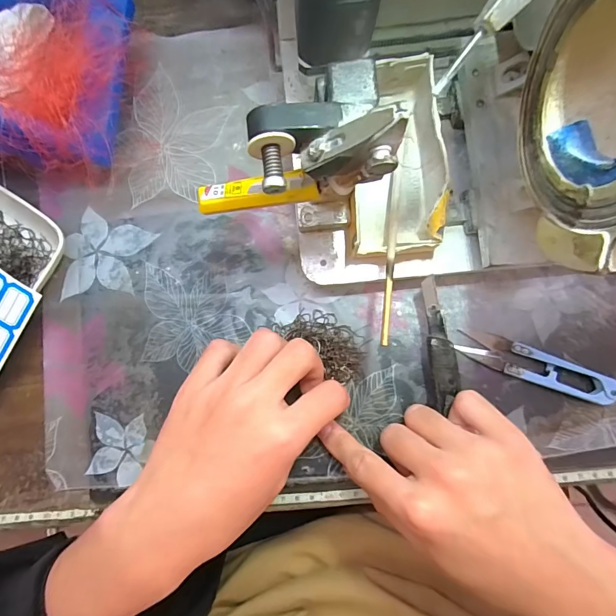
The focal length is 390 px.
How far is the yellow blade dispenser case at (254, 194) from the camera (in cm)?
19.9
